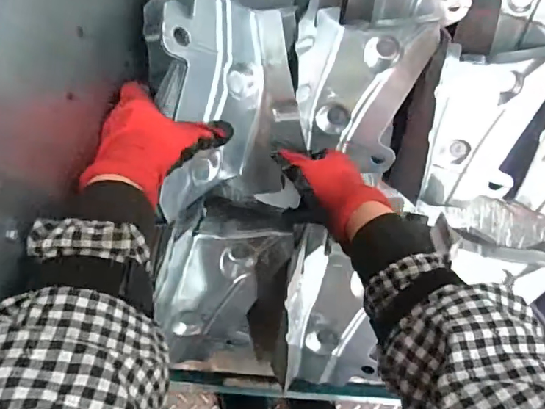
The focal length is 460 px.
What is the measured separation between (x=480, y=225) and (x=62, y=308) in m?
0.522

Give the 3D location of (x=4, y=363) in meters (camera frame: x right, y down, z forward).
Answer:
(-0.116, 0.068, 0.223)

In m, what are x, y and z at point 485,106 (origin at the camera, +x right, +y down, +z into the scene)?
(0.234, -0.107, 0.480)

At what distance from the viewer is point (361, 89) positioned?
48.4cm

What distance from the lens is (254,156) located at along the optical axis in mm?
468

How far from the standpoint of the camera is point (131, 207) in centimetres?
37.0

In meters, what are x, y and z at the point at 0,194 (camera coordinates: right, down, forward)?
(-0.161, -0.008, 0.291)

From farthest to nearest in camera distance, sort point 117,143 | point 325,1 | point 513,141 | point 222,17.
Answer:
point 325,1, point 513,141, point 222,17, point 117,143

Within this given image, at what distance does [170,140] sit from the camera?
1.190ft

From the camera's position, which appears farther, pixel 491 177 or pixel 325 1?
pixel 325 1

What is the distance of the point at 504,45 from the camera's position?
0.530 m

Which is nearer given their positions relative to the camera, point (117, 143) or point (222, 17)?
point (117, 143)

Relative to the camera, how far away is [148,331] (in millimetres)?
279

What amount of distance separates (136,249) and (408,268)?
17.4 cm

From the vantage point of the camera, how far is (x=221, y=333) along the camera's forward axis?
0.555 m

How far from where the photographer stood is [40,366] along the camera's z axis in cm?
22.4

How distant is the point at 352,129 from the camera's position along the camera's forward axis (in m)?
0.502

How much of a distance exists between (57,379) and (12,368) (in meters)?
0.020

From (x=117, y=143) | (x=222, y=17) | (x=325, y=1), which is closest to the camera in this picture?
(x=117, y=143)

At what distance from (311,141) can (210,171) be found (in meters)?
0.127

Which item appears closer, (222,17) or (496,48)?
(222,17)

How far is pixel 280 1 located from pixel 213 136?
0.683ft

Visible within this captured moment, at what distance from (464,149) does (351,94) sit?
14.4cm
